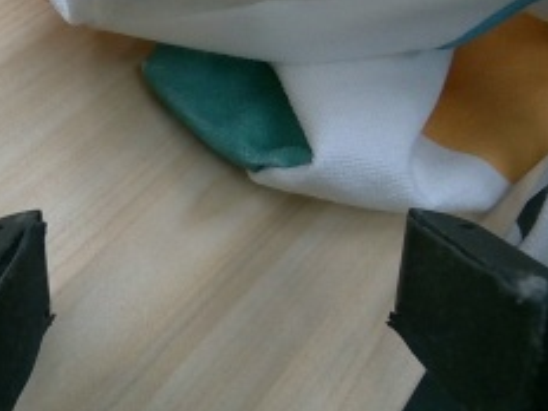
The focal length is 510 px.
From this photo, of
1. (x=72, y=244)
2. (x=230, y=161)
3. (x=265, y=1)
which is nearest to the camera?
(x=265, y=1)

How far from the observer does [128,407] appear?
0.106 metres

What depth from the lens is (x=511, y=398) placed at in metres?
0.073

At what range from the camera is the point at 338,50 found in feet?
0.389

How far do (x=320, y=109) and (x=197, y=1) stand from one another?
0.136 ft

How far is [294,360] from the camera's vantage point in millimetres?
123

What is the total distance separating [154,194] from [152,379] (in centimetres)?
4.5

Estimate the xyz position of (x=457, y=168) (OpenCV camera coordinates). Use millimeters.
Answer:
(48, -10, 148)

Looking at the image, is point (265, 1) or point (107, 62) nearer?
point (265, 1)

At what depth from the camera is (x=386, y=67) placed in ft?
0.427

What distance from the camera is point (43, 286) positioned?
0.092 meters

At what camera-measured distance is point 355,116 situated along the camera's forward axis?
12.4cm

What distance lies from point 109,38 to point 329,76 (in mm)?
67

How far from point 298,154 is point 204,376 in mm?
55

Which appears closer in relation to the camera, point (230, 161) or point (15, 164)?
point (15, 164)

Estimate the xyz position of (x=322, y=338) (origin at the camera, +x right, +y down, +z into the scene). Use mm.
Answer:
(11, 32, 127)

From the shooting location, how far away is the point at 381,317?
0.443ft

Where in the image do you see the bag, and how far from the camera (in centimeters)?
(346, 41), 11.4 centimeters
